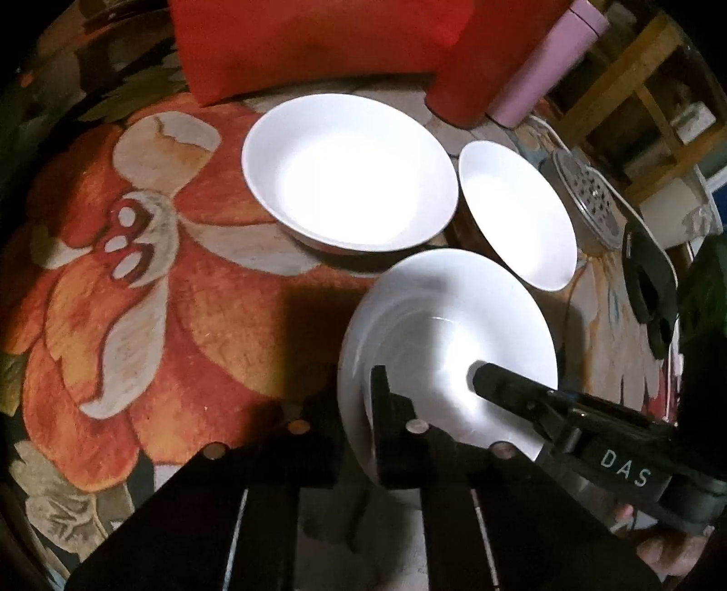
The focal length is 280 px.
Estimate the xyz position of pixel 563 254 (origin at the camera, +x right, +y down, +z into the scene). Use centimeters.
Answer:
(14.3, -3.4, 15.9)

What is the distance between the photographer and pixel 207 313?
0.131 m

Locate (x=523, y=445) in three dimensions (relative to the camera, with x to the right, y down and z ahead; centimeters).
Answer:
(8.1, 7.2, 11.1)

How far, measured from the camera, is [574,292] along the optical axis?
0.709ft

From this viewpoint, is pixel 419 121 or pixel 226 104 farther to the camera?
pixel 419 121

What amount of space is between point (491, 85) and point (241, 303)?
279mm

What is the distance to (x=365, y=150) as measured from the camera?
152mm

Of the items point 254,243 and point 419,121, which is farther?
point 419,121

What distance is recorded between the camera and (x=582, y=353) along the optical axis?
0.199 meters

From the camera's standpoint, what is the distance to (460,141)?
0.229m

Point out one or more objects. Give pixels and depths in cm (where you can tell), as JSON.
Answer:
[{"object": "red cushion", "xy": [317, 41]}, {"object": "floral cloth", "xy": [150, 282], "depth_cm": 12.5}]

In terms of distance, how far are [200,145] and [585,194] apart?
0.372 metres

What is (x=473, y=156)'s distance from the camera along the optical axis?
155mm

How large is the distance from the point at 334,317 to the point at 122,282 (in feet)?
0.428

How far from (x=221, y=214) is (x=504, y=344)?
180 millimetres

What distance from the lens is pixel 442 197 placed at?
0.134 metres

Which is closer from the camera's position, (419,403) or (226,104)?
(419,403)

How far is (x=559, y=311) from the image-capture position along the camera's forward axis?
0.202 meters
